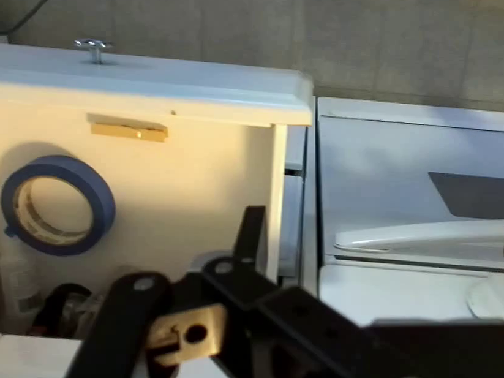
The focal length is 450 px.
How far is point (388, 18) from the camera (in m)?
1.12
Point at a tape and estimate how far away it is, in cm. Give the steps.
Pixel: (60, 243)
Edges: (7, 179), (108, 230)
Size in the image = sqrt((108 - 7)^2 + (230 - 179)^2) = 113 px
Real size: about 10.9 cm
Depth = focal length * real size / size in the image = 450 * 10.9 / 113 = 43.4 cm
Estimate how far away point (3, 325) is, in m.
0.52
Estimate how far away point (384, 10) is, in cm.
111.4
